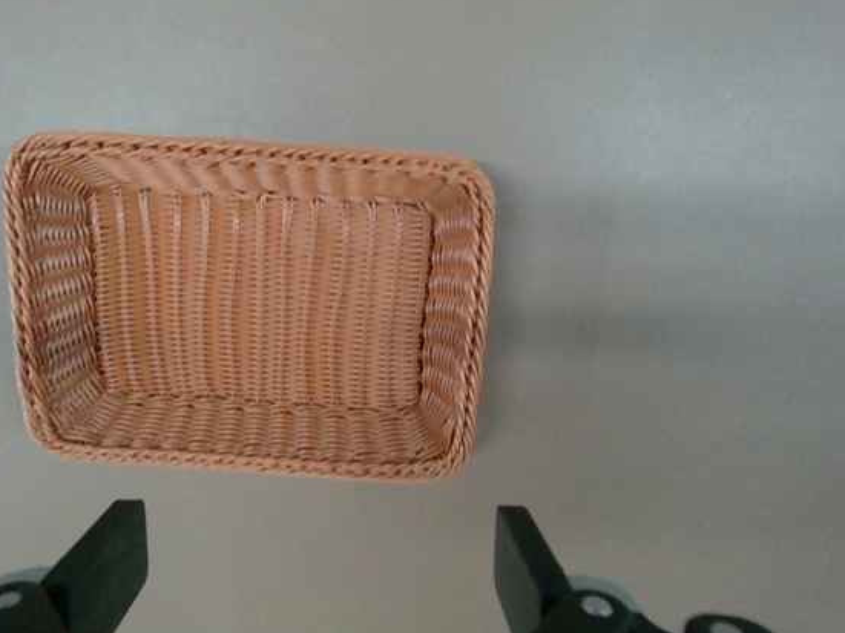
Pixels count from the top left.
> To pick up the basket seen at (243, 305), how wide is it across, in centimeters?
25 centimeters
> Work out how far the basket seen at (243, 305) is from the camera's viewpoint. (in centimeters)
49 centimeters
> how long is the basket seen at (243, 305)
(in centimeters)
35 centimeters
